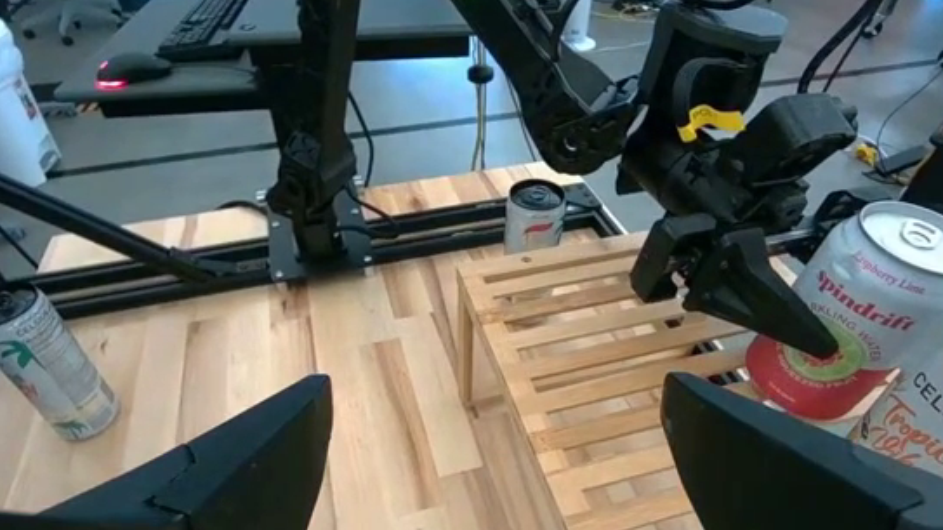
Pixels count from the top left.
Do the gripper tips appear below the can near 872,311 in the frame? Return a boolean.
true

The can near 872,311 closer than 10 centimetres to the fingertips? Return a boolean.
false

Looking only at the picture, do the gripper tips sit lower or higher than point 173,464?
higher

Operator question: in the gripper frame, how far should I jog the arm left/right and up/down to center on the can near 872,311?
right by 19.0 centimetres, then down by 4.2 centimetres

